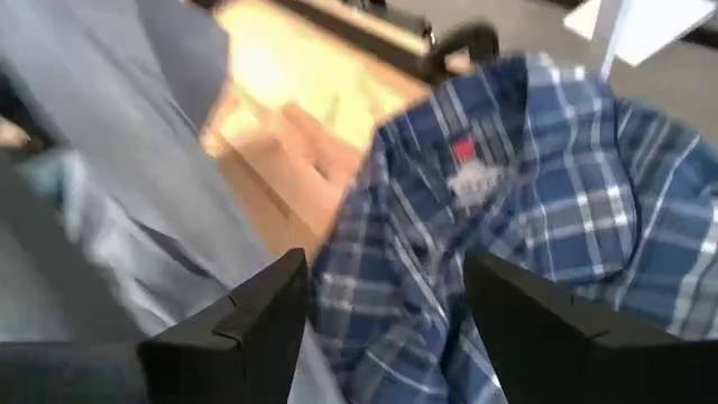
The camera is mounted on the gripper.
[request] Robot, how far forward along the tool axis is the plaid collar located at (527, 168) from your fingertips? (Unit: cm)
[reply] Approx. 13.8 centimetres.
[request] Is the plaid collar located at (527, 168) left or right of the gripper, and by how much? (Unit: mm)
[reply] Right 103 millimetres.
